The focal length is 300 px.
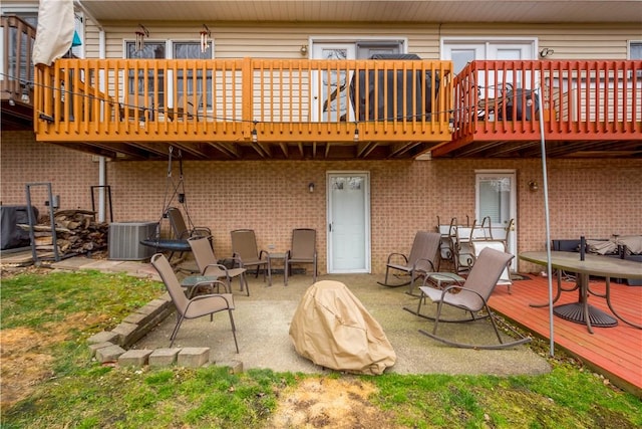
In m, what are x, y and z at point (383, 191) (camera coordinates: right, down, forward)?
(1.37, -0.50, 6.50)

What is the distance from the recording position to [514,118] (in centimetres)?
467

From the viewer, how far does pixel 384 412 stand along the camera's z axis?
216 centimetres

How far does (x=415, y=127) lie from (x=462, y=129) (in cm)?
106

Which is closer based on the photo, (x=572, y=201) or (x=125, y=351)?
(x=125, y=351)

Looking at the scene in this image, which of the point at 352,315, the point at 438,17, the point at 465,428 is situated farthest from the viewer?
the point at 438,17

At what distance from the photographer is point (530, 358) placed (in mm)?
2977

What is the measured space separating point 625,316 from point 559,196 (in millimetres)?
3407

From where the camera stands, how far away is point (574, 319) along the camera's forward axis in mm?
3674

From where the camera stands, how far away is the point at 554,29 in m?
6.58

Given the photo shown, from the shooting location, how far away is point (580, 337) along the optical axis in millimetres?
3289

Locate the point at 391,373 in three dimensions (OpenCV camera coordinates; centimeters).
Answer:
(63, 140, 264)

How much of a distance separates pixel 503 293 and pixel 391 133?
327cm

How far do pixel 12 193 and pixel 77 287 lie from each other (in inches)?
151

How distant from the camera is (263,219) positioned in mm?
6445

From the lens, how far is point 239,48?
21.5 feet

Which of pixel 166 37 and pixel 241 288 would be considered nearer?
pixel 241 288

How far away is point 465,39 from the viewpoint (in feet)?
21.6

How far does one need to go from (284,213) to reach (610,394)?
533cm

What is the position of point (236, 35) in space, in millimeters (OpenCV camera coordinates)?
(-1849, -3895, 6508)

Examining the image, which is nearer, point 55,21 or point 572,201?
point 55,21

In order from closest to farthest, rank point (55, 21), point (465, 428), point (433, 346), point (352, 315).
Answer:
point (465, 428)
point (352, 315)
point (433, 346)
point (55, 21)

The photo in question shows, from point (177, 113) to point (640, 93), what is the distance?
8.09m
